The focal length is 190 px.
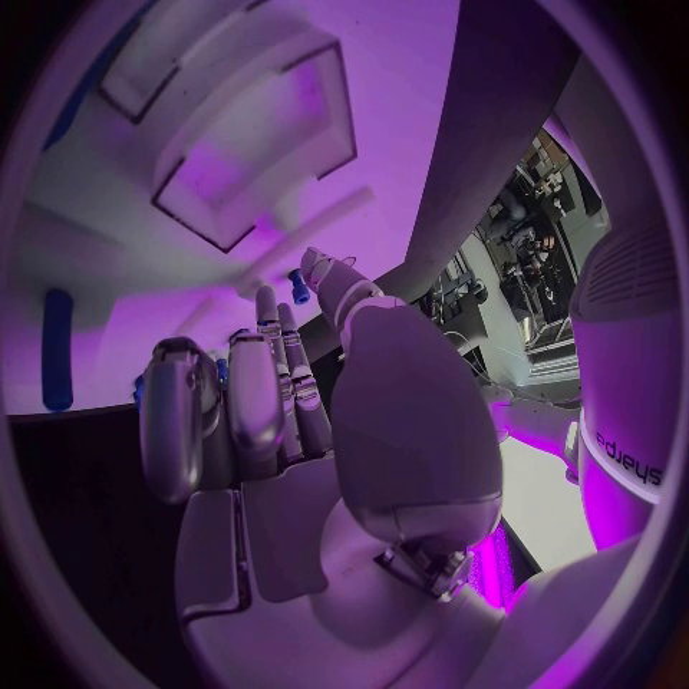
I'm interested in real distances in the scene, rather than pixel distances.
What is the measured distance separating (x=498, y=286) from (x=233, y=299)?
143.01 inches

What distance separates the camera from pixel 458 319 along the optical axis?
4.621ft

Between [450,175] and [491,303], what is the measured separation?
3.36 metres

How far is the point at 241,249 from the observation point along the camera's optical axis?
102 mm

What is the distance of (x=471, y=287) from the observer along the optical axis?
4.549 ft

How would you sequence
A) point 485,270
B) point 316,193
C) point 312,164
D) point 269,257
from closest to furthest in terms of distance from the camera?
point 312,164
point 316,193
point 269,257
point 485,270

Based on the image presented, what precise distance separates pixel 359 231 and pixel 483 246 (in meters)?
3.46

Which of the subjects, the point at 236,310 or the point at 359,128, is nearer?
the point at 359,128

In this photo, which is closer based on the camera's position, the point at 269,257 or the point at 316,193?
the point at 316,193

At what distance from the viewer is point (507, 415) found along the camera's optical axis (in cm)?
37.3

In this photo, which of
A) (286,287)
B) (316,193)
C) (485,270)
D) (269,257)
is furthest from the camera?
(485,270)

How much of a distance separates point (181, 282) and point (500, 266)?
11.855 ft

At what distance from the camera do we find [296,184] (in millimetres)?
67

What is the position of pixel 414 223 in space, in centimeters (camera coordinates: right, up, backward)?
(7.9, 10.2, -18.0)

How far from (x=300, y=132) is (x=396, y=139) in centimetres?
6.6

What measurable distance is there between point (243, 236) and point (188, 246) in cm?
3.7

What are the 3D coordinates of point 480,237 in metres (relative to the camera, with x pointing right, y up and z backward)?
(2.233, 1.358, -2.413)

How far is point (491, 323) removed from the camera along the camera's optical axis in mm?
2510

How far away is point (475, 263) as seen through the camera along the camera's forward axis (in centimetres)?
252.4

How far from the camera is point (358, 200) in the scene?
0.365 ft

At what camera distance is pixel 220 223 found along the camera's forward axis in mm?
61

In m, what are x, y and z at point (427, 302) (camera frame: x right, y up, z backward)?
(0.376, 0.144, -0.774)

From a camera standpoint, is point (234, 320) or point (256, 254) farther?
point (234, 320)
